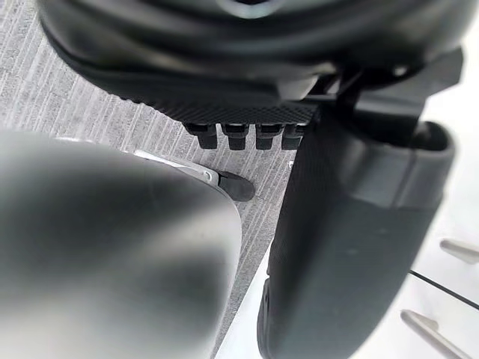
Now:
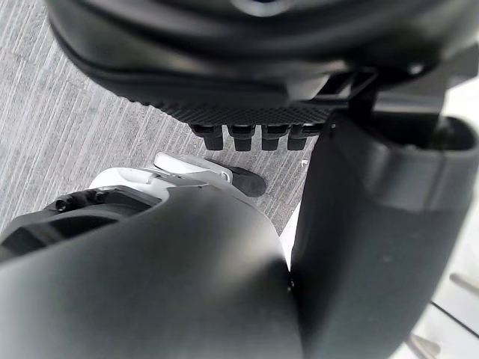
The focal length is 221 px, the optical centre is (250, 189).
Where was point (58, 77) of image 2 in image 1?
[42, 88]
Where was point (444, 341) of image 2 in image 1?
[442, 316]
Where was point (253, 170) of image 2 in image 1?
[241, 173]
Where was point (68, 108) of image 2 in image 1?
[52, 119]
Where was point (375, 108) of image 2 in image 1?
moved
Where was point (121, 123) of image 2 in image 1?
[106, 131]
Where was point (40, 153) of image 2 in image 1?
hidden
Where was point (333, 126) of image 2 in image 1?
on the gripper
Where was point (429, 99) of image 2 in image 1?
moved
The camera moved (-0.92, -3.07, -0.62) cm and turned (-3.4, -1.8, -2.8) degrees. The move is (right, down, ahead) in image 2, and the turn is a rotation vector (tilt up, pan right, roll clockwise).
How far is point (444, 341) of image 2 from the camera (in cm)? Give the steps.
Match in image 1: (442, 316)
Lens distortion: small
Corrected for the turn = (442, 316) rotated by (3.4, 1.8, 2.8) degrees = (442, 311)
Shift in y = 311 − 341 = -30 px
Pixels from centre = 311 − 189 = 122 px
Depth = (focal length × move down − pixels from centre × move ahead) ÷ shift = (221 × (-3.07) − 122 × (-0.62)) ÷ (-30) = (-678.47 − (-75.64)) ÷ (-30) = -602.83 ÷ (-30) = 20.1 cm
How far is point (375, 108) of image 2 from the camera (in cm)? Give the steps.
Match in image 1: it moved, so can't triangulate
Depth by eye ≈ 4.9 cm
